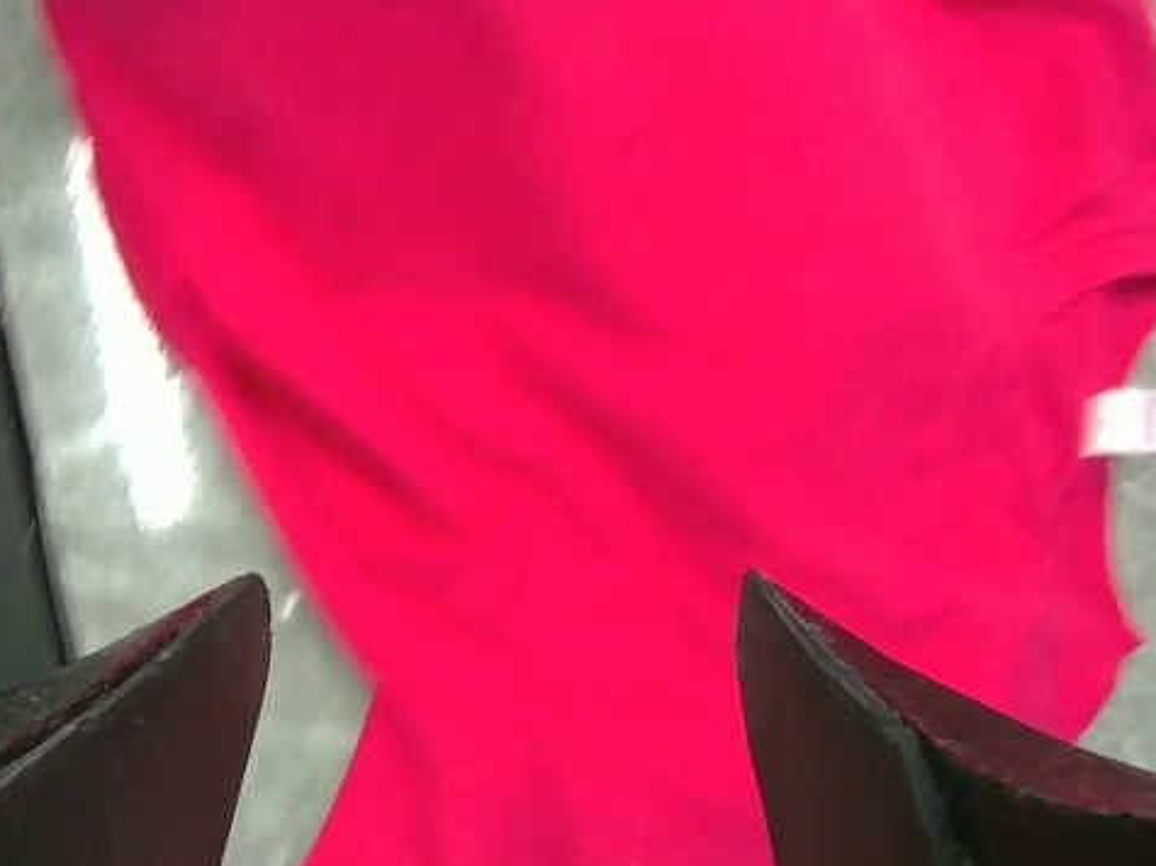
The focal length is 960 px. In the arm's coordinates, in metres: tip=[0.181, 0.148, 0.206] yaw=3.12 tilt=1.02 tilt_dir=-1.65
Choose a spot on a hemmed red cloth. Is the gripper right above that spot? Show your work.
Hemmed red cloth: at (607, 256)
Going straight down, the gripper lands at: (471, 608)
Gap right in the image: about 0.050 m
Gap up in the image: about 0.134 m
Image right, in the arm's axes = (cos(yaw), sin(yaw)) = (cos(3.12), sin(3.12)) = (-1.000, 0.022)
Image up, in the arm's axes = (-sin(yaw), cos(yaw)) = (-0.022, -1.000)
Move = gap right * image right + gap up * image up = 0.050 * (-1.000, 0.022) + 0.134 * (-0.022, -1.000) = (-0.053, -0.133) m
New position = tip + move = (0.181, 0.148) + (-0.053, -0.133) = (0.128, 0.015) m
Length of the move = sqrt((-0.053)^2 + (-0.133)^2) = 0.143 m
Lined up (within 0.02 m)? 0.143 >= 0.02, so no
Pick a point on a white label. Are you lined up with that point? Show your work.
White label: at (1128, 419)
Going straight down, the gripper lands at: (471, 608)
Gap right in the image: about 0.259 m
Gap up in the image: about 0.076 m
Image right, in the arm's axes = (cos(yaw), sin(yaw)) = (cos(3.12), sin(3.12)) = (-1.000, 0.022)
Image up, in the arm's axes = (-sin(yaw), cos(yaw)) = (-0.022, -1.000)
Move = gap right * image right + gap up * image up = 0.259 * (-1.000, 0.022) + 0.076 * (-0.022, -1.000) = (-0.261, -0.070) m
New position = tip + move = (0.181, 0.148) + (-0.261, -0.070) = (-0.080, 0.078) m
Length of the move = sqrt((-0.261)^2 + (-0.070)^2) = 0.270 m
Lined up (within 0.02 m)? 0.270 >= 0.02, so no
